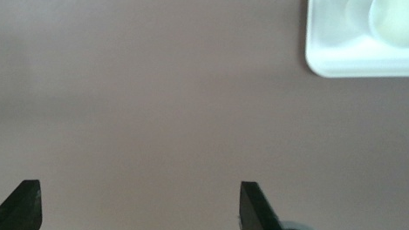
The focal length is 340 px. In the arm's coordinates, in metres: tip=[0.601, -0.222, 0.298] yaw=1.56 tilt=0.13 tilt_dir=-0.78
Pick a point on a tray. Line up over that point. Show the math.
Tray: at (332, 46)
Where the gripper would land: (174, 76)
Error right in the picture ≈ 0.204 m
Error up in the picture ≈ 0.039 m
Picture right, in the arm's axes = (cos(yaw), sin(yaw)) = (cos(1.56), sin(1.56)) = (0.011, 1.000)
Picture up, in the arm's axes = (-sin(yaw), cos(yaw)) = (-1.000, 0.011)
Move = error right * picture right + error up * picture up = 0.204 * (0.011, 1.000) + 0.039 * (-1.000, 0.011) = (-0.037, 0.204) m
Target = tip + move = (0.601, -0.222) + (-0.037, 0.204) = (0.564, -0.018) m
Distance to move = sqrt((-0.037)^2 + 0.204^2) = 0.207 m
Lined up already (within 0.02 m)? 0.207 >= 0.02, so no
